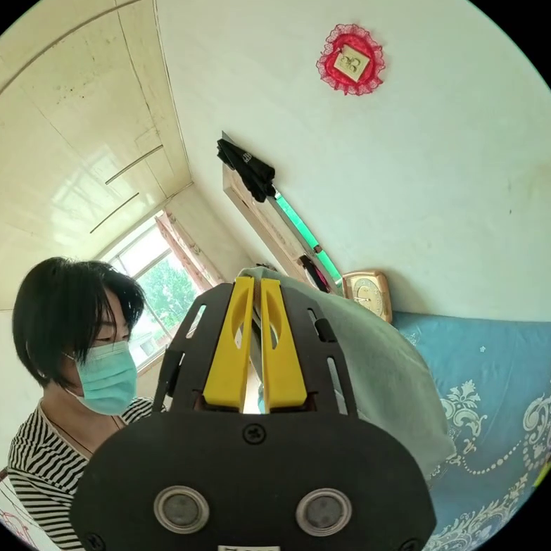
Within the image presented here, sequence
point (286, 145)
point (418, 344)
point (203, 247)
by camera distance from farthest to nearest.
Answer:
point (203, 247) > point (286, 145) > point (418, 344)

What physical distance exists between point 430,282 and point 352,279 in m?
0.515

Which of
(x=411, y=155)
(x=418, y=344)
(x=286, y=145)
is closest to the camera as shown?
(x=411, y=155)

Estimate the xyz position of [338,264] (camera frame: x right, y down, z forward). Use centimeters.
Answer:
(44.7, -8.0, 135.4)

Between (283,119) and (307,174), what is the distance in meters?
0.327

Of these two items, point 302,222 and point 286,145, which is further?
point 302,222

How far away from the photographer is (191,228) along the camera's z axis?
3.296 meters

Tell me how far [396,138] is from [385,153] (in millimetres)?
80

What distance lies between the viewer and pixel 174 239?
3257 mm

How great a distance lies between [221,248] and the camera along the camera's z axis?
3.281 m

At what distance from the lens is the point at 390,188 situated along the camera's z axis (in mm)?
686

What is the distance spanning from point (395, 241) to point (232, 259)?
2.801 metres

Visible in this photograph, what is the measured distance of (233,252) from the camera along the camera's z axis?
3323mm

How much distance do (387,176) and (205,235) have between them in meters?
3.205

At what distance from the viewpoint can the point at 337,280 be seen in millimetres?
1446

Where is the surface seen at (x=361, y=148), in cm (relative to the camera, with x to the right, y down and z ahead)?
(35.7, -50.8, 66.7)

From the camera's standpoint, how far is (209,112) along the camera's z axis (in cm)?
120.3

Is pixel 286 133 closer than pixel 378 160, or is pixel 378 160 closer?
pixel 378 160

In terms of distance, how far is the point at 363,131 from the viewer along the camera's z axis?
0.600 metres

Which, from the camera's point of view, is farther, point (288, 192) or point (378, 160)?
point (288, 192)

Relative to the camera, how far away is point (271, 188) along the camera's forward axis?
50.44 inches

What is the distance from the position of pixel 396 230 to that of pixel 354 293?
0.564 meters

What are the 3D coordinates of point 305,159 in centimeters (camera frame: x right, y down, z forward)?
(16.8, -61.7, 94.9)
